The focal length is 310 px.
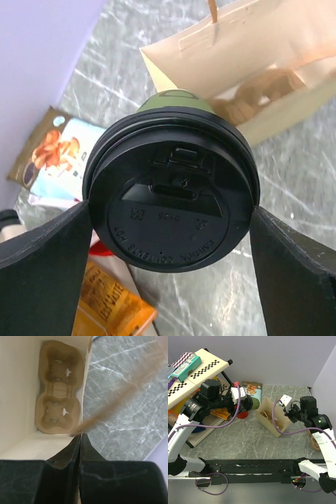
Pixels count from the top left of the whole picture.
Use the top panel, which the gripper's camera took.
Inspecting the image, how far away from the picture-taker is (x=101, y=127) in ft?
2.158

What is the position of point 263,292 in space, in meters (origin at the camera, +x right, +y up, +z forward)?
(0.038, -0.050, 0.120)

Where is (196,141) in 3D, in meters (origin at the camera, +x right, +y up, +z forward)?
(0.012, 0.011, 0.127)

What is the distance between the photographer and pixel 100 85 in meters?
0.715

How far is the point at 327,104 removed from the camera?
0.519 meters

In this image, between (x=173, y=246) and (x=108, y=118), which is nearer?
(x=173, y=246)

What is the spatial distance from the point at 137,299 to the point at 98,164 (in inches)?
15.65

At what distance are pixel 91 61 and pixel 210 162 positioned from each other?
0.701 metres

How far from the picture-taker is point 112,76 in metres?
0.712

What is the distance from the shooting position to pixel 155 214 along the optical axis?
0.459 feet

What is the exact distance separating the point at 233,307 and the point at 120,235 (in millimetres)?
405

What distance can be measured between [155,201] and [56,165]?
55.2 cm

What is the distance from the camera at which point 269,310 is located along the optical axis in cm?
11.0

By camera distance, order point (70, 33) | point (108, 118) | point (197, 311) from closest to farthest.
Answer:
point (197, 311)
point (108, 118)
point (70, 33)

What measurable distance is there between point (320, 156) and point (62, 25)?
0.620m

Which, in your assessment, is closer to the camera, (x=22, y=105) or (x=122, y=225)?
(x=122, y=225)

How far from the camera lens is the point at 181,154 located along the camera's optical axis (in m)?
0.128

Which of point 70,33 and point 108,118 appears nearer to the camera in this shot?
point 108,118

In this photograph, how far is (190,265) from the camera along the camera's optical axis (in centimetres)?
15.3

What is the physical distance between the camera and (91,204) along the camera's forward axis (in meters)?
0.141

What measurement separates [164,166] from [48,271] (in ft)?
0.196

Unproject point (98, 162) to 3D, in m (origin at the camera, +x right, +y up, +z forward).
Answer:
(-0.031, 0.002, 0.140)

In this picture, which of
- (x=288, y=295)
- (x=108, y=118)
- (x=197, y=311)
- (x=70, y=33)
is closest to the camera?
(x=288, y=295)
